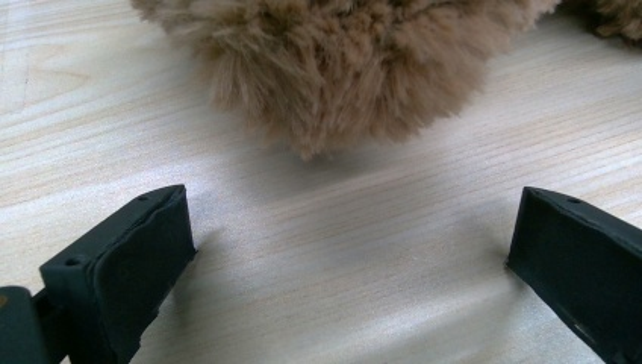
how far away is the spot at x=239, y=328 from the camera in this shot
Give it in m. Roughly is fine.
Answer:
0.09 m
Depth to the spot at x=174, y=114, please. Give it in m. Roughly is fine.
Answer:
0.12 m
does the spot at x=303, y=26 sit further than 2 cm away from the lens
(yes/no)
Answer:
yes
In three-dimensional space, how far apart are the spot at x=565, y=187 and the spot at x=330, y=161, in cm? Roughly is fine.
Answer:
8 cm
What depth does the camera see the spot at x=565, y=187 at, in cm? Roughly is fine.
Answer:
11 cm
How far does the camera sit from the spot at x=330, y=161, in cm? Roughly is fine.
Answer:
11 cm
